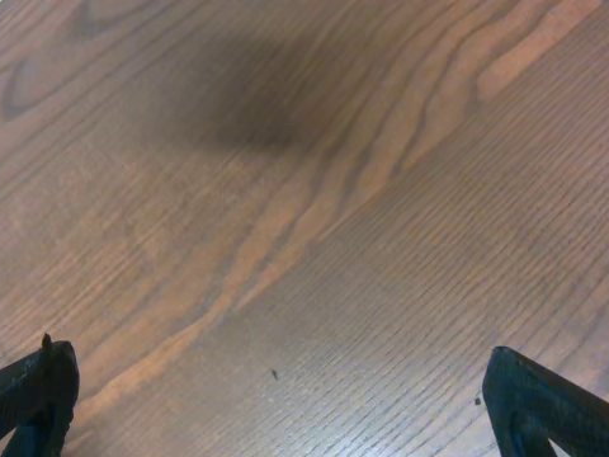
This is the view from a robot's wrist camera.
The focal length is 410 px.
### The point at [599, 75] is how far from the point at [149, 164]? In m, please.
0.316 meters.

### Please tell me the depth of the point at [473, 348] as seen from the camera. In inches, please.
10.4 inches.

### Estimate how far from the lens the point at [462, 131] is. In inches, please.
11.1 inches.

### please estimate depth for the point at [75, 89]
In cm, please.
32.6 centimeters.

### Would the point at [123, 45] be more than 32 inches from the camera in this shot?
No.

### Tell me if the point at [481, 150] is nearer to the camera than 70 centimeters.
Yes.

